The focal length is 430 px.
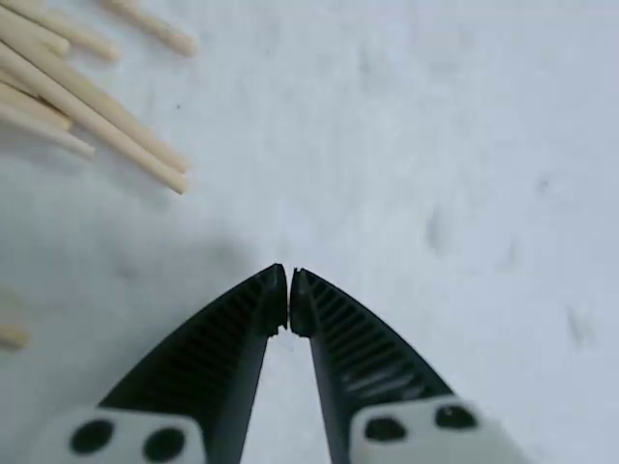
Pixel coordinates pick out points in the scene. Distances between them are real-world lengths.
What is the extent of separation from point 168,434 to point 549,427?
18.3 cm

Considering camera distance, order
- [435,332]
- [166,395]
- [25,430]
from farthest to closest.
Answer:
[435,332], [25,430], [166,395]

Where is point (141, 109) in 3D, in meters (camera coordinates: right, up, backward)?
(-0.061, 0.042, -0.151)

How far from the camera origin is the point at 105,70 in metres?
0.149

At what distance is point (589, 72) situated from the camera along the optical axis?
0.724 ft

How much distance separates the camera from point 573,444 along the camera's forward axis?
0.651ft

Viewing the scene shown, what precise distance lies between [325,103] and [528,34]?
4.49 inches

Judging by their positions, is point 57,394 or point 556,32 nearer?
point 57,394

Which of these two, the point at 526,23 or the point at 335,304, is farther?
the point at 526,23

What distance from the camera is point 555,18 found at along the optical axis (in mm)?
215

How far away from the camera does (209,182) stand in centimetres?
15.6

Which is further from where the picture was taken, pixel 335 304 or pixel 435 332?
pixel 435 332

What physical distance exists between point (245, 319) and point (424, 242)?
0.097 metres

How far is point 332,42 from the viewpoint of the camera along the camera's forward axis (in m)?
0.180

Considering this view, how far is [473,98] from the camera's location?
20.0cm

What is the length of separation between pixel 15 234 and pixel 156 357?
2.92 inches

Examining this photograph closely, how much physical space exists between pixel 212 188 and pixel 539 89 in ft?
0.540

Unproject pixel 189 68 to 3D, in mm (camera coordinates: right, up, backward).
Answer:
(-47, 59, -157)

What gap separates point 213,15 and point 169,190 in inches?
2.64

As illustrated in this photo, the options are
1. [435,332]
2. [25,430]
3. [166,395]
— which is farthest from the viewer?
[435,332]

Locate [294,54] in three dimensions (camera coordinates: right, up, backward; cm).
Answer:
(-1.0, 7.1, -17.4)

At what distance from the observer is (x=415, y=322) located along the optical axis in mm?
180

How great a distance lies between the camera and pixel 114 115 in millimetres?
140
